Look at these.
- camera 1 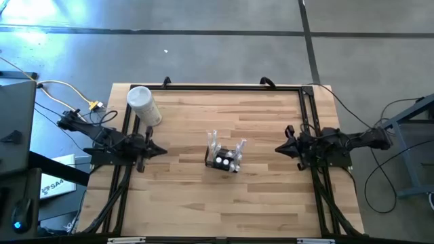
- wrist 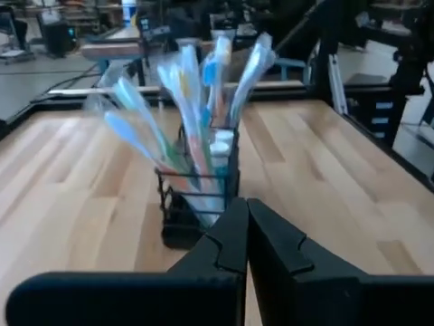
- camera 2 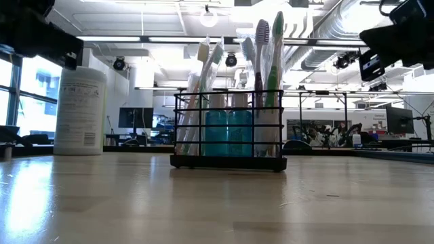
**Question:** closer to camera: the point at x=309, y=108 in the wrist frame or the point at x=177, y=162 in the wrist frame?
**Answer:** point at x=177, y=162 in the wrist frame

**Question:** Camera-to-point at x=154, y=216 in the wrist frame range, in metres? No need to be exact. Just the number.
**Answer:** 0.38

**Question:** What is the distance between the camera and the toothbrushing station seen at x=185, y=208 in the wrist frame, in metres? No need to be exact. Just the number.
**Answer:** 0.32

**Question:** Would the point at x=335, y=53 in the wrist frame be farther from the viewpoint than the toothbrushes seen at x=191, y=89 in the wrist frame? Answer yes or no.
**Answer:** Yes

